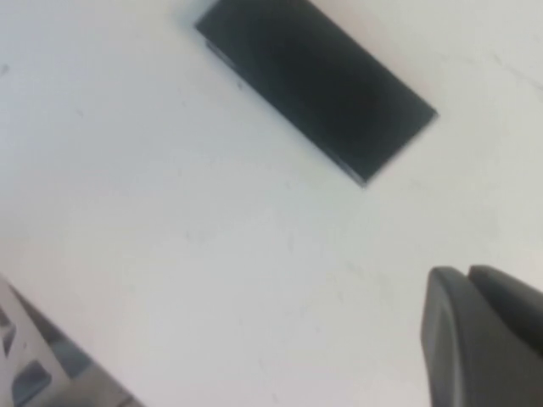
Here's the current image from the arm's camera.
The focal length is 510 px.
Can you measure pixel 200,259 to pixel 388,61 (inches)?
8.3
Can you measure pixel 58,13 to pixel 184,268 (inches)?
9.7
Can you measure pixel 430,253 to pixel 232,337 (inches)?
6.5
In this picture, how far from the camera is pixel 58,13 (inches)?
17.6
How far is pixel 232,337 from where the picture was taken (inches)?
15.9
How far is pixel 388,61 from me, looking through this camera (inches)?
15.4
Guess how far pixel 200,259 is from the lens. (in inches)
16.2
